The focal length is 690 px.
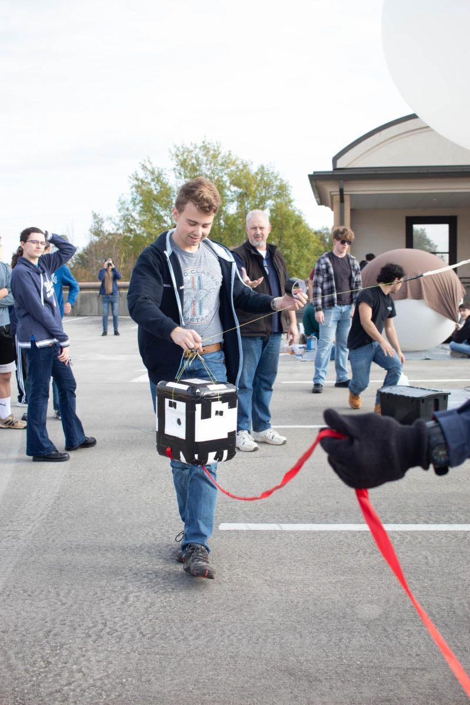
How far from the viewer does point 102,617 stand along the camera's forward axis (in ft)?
10.6

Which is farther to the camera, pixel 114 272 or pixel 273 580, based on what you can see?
pixel 114 272

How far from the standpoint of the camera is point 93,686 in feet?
8.72

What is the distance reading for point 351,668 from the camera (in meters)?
2.76

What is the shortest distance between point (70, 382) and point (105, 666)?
3.90 meters

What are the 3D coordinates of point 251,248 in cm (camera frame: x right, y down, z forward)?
(15, -97, 653)

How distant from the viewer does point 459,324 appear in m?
13.5

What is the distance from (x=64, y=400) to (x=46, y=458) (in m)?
0.56

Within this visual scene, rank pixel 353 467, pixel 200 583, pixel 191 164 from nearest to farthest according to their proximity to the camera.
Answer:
pixel 353 467, pixel 200 583, pixel 191 164

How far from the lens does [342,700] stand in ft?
8.39

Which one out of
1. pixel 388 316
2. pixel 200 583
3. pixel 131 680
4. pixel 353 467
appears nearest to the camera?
pixel 353 467

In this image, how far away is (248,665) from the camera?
279 cm

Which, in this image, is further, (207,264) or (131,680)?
(207,264)

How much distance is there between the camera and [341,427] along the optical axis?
180cm

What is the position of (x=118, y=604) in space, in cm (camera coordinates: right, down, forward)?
(-56, 122, 336)

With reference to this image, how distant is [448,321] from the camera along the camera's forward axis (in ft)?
41.2

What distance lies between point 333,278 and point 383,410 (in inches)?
113

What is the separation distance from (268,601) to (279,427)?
395 centimetres

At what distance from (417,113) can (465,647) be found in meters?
3.97

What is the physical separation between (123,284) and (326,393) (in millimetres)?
17441

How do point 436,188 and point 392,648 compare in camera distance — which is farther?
point 436,188

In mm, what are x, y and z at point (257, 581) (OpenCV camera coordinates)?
(114, 1181, 3586)

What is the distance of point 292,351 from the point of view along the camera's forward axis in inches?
453
